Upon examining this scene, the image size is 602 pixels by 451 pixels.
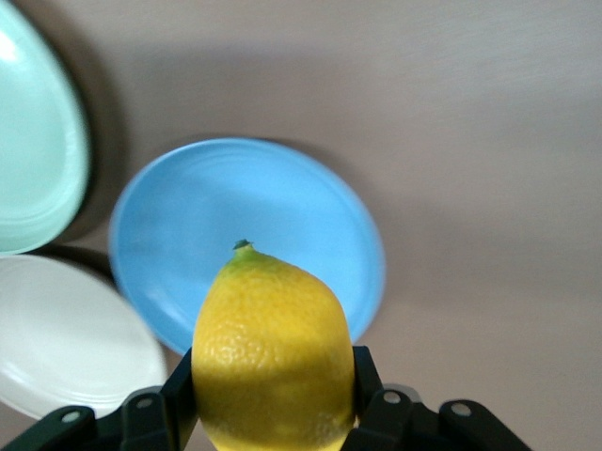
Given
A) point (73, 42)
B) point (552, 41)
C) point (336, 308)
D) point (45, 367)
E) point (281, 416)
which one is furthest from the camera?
point (45, 367)

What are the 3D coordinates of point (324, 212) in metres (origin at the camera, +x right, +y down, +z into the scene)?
(0.014, -0.010, 0.252)

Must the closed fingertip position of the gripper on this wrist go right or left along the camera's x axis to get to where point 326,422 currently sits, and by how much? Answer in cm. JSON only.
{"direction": "right", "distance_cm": 1.8}

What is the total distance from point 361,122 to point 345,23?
5.9cm

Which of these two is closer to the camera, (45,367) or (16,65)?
(16,65)

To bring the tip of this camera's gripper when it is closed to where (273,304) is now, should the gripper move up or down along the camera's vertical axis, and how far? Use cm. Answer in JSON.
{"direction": "up", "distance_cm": 3.4}

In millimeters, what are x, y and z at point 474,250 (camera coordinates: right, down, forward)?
(124, 17, 263)

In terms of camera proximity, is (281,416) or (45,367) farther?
(45,367)

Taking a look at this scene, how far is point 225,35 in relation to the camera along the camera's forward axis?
22.6cm

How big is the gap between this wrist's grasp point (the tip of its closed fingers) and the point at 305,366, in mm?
53

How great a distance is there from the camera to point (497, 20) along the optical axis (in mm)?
206

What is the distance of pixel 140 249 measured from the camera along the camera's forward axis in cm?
27.4

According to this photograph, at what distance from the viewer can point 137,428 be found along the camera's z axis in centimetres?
9.8

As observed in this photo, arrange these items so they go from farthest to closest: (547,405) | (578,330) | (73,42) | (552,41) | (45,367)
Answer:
(45,367)
(547,405)
(578,330)
(73,42)
(552,41)

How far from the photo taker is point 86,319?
1.084ft

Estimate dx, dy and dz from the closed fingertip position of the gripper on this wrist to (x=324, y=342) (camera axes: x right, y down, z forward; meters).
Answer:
(0.018, -0.022, -0.044)

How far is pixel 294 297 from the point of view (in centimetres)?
12.4

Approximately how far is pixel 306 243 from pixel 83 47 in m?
0.20

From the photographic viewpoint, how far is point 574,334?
27.9 centimetres

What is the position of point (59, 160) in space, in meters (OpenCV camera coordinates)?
(-0.181, -0.050, 0.268)

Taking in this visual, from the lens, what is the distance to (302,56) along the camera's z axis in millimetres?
226

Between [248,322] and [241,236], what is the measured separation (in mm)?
158

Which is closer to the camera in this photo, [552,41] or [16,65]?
[552,41]

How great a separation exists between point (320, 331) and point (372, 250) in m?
0.15

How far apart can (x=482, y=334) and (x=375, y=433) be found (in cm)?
23.9

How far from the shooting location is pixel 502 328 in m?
0.28

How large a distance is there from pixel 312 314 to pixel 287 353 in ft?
0.05
